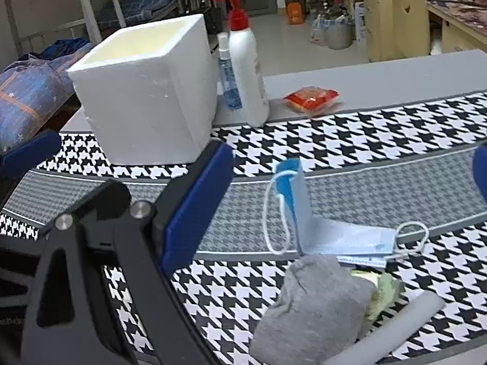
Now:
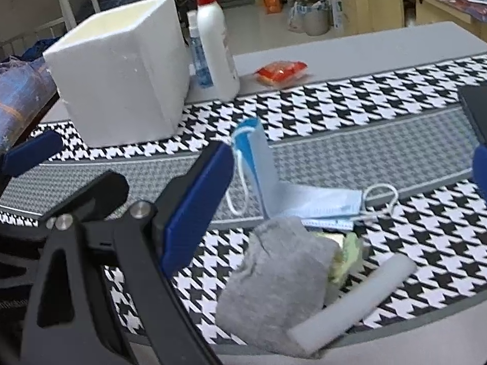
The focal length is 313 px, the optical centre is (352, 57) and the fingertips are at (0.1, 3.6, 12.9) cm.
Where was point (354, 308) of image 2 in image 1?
[385, 342]
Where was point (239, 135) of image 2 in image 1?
[280, 178]
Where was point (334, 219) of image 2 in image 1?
[367, 256]
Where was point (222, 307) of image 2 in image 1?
[258, 341]
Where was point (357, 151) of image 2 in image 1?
[389, 187]
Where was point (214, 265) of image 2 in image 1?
[246, 296]
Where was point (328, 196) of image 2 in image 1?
[362, 233]
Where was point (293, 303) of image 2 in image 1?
[328, 339]
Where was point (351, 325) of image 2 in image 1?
[381, 357]
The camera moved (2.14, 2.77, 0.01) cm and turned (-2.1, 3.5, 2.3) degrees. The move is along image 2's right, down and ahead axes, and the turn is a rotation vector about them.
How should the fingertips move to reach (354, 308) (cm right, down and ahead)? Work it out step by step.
Match in image 1: (385, 342)
Lens distortion: too large to triangulate
Estimated depth: about 16.4 cm
Right of the camera: about 0.2 cm
Down from the camera: about 17.4 cm
From the fingertips = (right, down, depth) - fingertips = (0.2, 17.4, 16.4) - (0.1, 3.6, 12.9) = (0.1, 13.8, 3.5) cm
Between the fingers? no
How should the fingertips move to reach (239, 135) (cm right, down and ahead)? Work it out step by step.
Match in image 1: (280, 178)
Lens distortion: too large to triangulate
Estimated depth: about 22.3 cm
Right of the camera: about -8.6 cm
Down from the camera: about 6.0 cm
From the fingertips = (right, down, depth) - fingertips = (-8.6, 6.0, 22.3) - (0.1, 3.6, 12.9) = (-8.7, 2.4, 9.4) cm
Between the fingers? no
